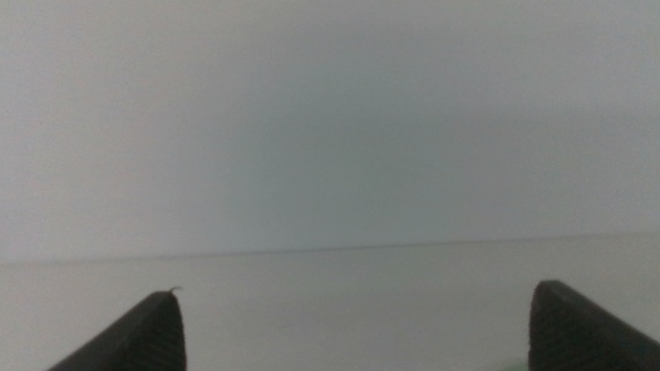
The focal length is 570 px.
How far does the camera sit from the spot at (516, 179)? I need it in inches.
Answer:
~25.6 inches
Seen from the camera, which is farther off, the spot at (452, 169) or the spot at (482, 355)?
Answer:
The spot at (452, 169)
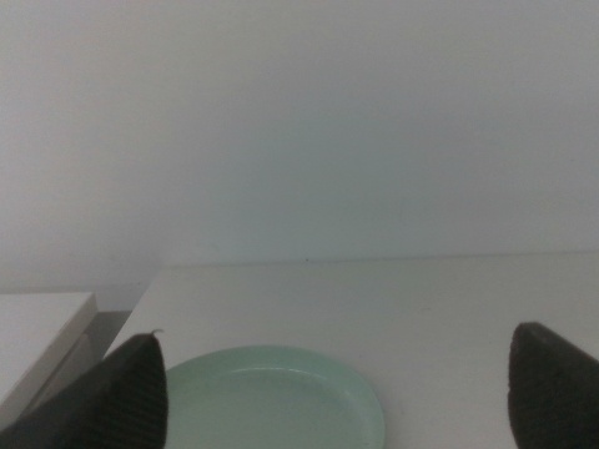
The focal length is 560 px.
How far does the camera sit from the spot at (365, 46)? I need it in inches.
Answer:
~22.3 inches
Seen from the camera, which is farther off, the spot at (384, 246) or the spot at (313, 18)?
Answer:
The spot at (384, 246)
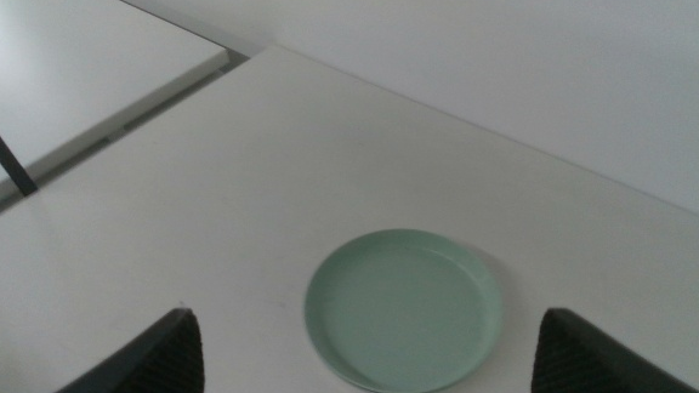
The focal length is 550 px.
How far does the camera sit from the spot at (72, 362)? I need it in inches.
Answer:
~20.5 inches
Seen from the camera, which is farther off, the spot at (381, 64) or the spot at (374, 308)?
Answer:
The spot at (381, 64)
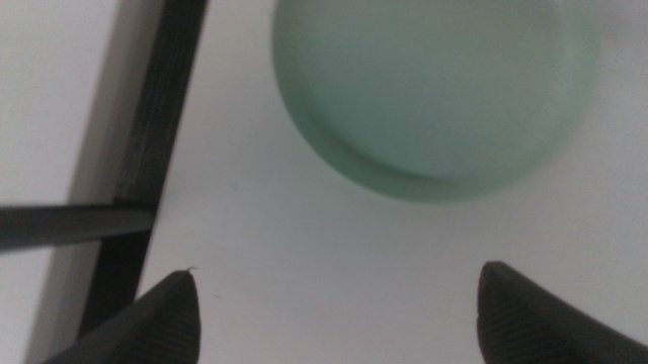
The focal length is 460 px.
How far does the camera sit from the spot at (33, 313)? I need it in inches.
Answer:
~11.0 inches
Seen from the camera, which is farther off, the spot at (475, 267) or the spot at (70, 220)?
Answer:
The spot at (475, 267)
